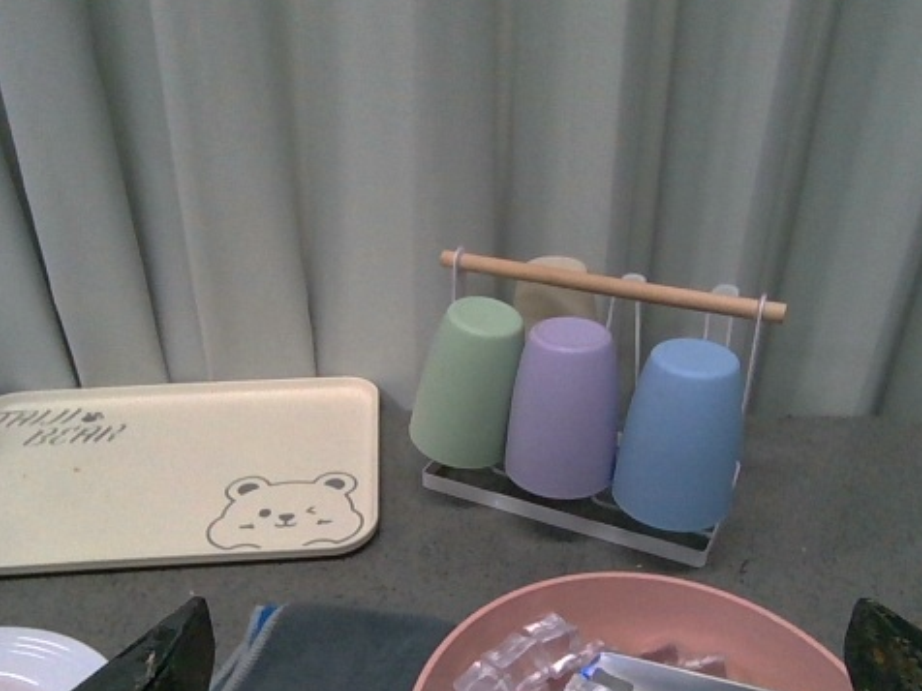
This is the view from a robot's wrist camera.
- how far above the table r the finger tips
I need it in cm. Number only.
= 28.6
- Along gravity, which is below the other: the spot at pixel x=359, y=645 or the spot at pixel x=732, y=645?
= spot at pixel x=359, y=645
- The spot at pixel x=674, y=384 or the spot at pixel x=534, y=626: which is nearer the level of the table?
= spot at pixel x=534, y=626
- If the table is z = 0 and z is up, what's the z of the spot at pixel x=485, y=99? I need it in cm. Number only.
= 28.1
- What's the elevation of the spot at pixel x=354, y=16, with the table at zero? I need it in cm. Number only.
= 34.2
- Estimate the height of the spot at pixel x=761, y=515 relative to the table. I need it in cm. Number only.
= 0.0
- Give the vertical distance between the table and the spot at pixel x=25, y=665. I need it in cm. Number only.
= 2.6
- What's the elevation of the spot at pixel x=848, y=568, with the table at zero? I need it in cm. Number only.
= 0.0
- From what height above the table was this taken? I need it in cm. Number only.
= 35.7
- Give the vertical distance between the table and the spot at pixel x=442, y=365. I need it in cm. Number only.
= 13.0
